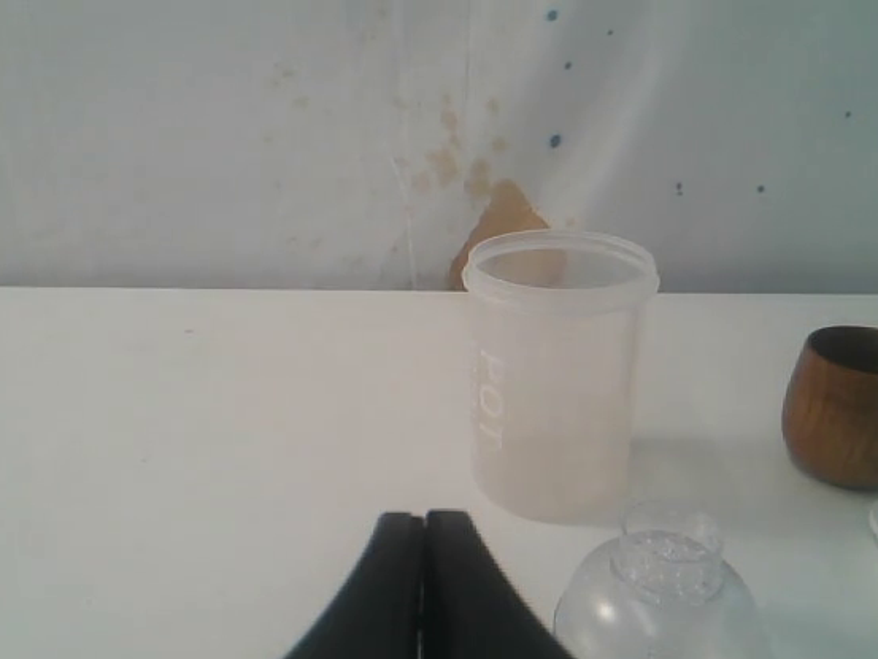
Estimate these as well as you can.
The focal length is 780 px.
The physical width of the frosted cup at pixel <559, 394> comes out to 8.5 cm.
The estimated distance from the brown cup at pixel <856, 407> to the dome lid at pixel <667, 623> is 19.8 cm.
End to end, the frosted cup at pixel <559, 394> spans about 16.3 cm.
